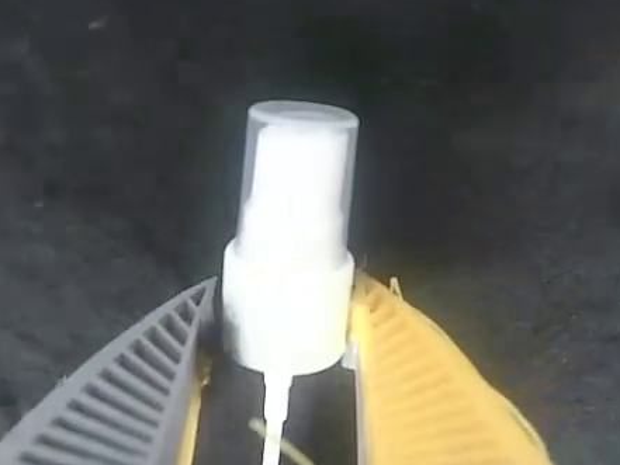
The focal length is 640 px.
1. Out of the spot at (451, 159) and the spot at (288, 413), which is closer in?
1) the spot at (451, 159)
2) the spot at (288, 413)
1)
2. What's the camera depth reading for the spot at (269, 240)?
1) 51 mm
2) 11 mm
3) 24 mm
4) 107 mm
4)
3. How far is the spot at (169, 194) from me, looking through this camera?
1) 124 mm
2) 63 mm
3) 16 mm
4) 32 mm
1)
